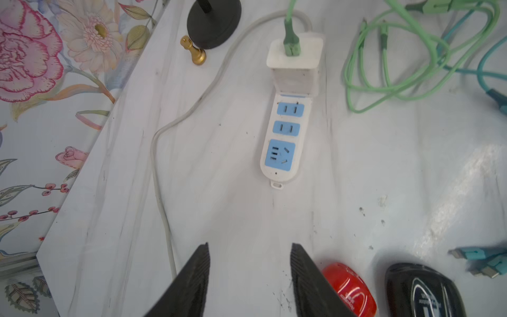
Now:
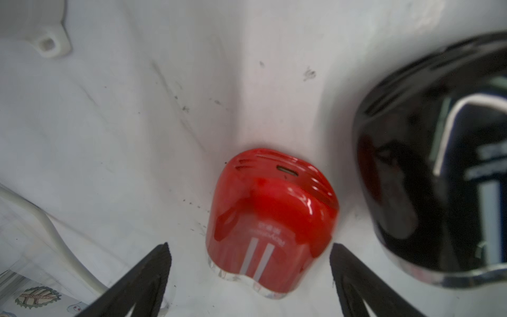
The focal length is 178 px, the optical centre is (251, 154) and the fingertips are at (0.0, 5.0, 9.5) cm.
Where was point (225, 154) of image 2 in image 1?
[328, 258]
